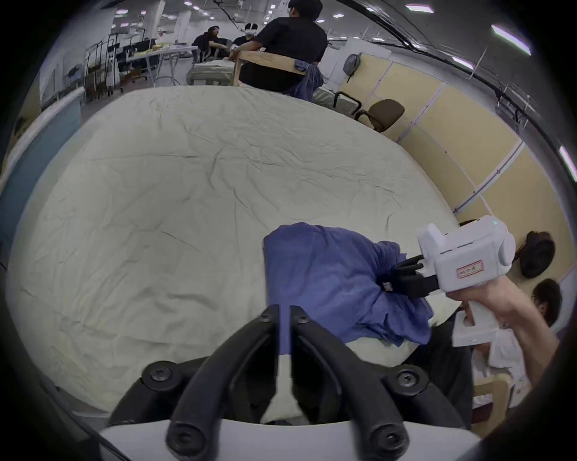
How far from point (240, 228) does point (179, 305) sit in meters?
0.14

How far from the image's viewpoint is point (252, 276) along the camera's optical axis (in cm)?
21.7

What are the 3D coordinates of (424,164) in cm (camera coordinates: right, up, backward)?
(129.3, 64.2, -121.0)

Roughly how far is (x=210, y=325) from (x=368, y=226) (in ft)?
1.15

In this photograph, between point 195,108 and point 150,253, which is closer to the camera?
point 150,253

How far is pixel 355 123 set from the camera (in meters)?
0.86

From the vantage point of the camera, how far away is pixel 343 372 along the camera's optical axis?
47 millimetres

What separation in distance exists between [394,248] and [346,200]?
154mm

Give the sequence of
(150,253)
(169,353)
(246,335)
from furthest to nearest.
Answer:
(150,253), (169,353), (246,335)

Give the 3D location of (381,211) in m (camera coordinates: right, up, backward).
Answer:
(0.243, 0.053, -0.406)

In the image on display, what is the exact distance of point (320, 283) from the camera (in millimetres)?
219

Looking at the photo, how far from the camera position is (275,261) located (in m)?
0.23

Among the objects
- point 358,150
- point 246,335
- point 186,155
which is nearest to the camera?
point 246,335

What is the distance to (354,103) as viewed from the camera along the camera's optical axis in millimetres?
1396

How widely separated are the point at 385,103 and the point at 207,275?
1.95 metres

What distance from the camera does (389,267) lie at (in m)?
0.27

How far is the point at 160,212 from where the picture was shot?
0.21 metres

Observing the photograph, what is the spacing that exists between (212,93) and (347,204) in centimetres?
72.0

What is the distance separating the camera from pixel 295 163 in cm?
38.5

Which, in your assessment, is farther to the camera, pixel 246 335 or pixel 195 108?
pixel 195 108

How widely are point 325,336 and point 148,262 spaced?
0.23 m

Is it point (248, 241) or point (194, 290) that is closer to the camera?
point (194, 290)

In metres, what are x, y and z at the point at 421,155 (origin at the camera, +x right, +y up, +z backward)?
(1.295, 0.750, -1.233)
